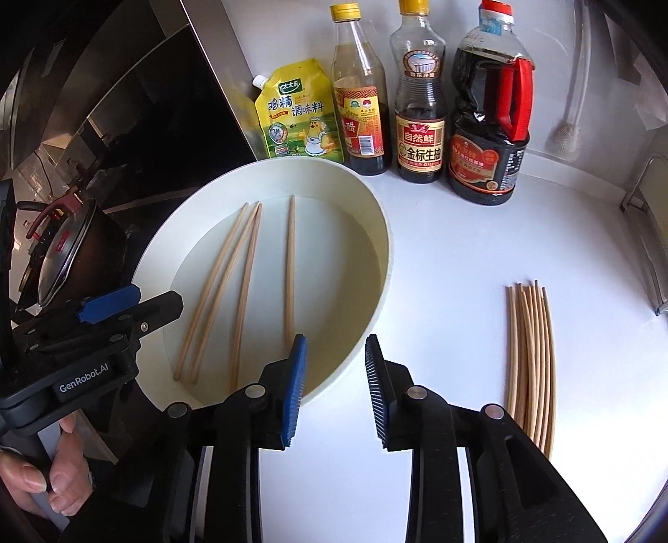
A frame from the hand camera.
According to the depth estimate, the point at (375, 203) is 0.214 metres from the camera.
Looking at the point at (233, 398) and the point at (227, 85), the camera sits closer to the point at (233, 398).
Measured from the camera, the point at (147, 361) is 0.203 metres away.
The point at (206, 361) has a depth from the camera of 0.228 metres.
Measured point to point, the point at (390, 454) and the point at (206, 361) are 0.195 metres apart.
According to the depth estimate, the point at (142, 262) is 0.248 metres from the camera.
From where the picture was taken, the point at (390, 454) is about 0.180 metres away.
